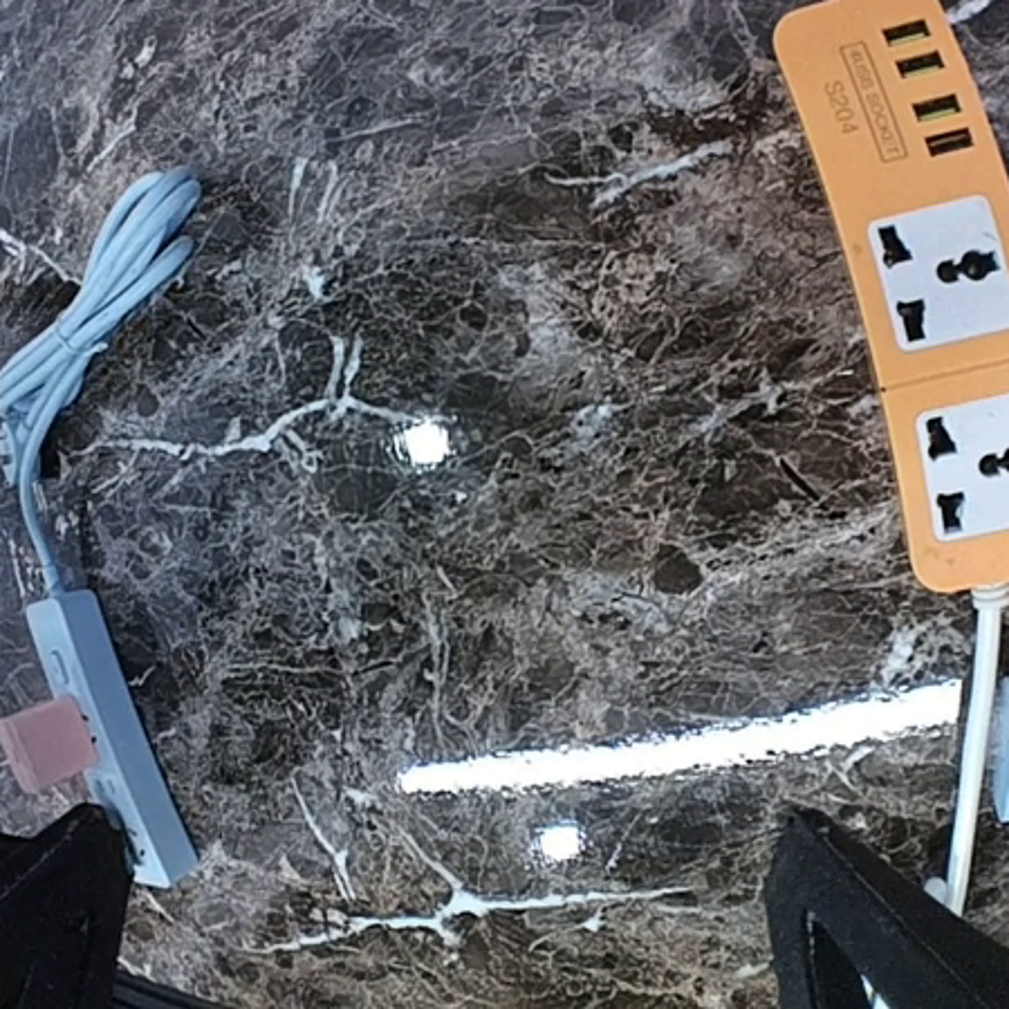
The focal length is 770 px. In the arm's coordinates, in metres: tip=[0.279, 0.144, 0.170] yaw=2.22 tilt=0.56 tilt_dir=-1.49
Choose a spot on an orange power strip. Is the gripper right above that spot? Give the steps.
Orange power strip: pixel (880, 79)
Going straight down, the gripper lands at: (692, 566)
Gap right in the image ≈ 0.056 m
Gap up in the image ≈ 0.140 m
Image right, in the arm's axes = (cos(yaw), sin(yaw)) = (cos(2.22), sin(2.22)) = (-0.605, 0.797)
Image up, in the arm's axes = (-sin(yaw), cos(yaw)) = (-0.797, -0.605)
Move = gap right × image right + gap up × image up = 0.056 × (-0.605, 0.797) + 0.140 × (-0.797, -0.605) = (-0.145, -0.040) m
New position = tip + move = (0.279, 0.144) + (-0.145, -0.040) = (0.134, 0.104) m
Distance to move = √((-0.145)² + (-0.040)²) = 0.150 m
Lined up (within 0.02 m)? 0.150 ≥ 0.02, so no
